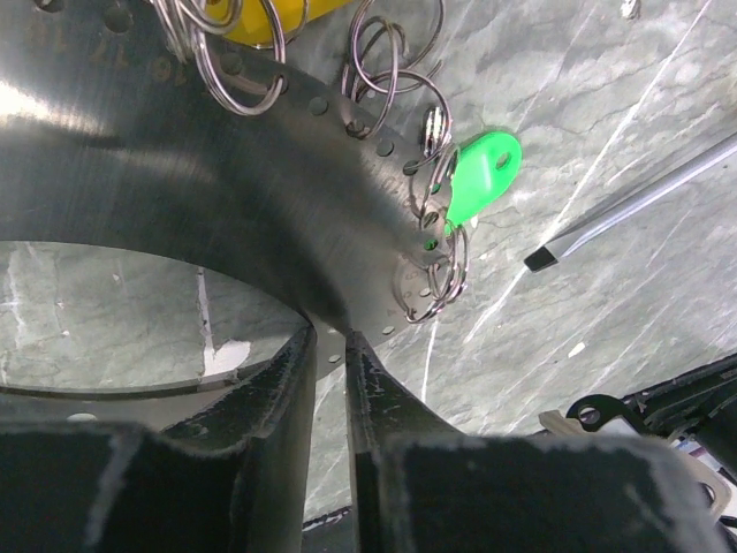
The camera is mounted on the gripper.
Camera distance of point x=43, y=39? ~8.1 cm.
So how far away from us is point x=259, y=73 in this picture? ~9.8 cm.
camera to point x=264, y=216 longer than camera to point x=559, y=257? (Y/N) N.
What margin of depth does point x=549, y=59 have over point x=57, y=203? ~3.4 cm.
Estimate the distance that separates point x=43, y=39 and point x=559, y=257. ~15.8 cm.
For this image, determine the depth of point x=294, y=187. ~11.7 cm.
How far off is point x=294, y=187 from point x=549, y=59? ~7.5 cm.
